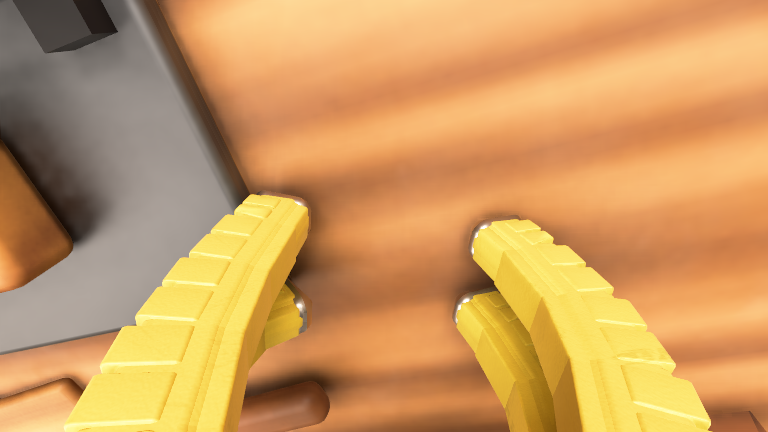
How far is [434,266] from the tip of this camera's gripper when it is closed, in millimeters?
19

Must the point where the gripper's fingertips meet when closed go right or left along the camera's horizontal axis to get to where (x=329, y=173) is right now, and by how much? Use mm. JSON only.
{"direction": "left", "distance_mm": 20}

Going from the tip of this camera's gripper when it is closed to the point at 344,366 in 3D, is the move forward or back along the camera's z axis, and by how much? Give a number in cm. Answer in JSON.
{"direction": "forward", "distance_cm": 3.5}

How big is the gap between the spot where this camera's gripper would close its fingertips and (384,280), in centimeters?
1.5

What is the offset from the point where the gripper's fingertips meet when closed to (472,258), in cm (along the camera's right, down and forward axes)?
(3.1, -0.2, 0.4)

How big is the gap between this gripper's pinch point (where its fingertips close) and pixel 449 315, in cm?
3.7

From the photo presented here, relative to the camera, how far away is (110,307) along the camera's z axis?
0.164 m

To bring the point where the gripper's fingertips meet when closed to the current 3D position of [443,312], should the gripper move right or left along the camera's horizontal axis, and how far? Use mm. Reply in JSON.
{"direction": "right", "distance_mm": 22}

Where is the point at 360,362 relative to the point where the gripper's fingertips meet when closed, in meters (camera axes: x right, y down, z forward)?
(-0.012, 0.046, 0.033)

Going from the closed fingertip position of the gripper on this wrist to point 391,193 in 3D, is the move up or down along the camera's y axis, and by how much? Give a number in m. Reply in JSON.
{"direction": "up", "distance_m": 0.025}

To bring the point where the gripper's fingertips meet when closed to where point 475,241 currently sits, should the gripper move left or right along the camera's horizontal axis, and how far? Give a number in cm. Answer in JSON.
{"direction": "right", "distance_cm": 2.9}

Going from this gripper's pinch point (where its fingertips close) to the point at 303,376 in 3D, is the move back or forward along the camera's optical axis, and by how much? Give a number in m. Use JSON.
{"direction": "forward", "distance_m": 0.041}

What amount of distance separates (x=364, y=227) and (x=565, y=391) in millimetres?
85

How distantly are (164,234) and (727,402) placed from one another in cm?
22.8

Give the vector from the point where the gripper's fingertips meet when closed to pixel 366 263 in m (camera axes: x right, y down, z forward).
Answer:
(-0.008, 0.000, 0.010)

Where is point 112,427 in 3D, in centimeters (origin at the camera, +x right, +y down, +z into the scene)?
(-4.0, 3.1, 6.1)

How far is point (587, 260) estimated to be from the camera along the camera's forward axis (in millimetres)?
145

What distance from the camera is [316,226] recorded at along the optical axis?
0.151 m

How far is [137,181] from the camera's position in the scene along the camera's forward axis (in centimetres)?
13.7
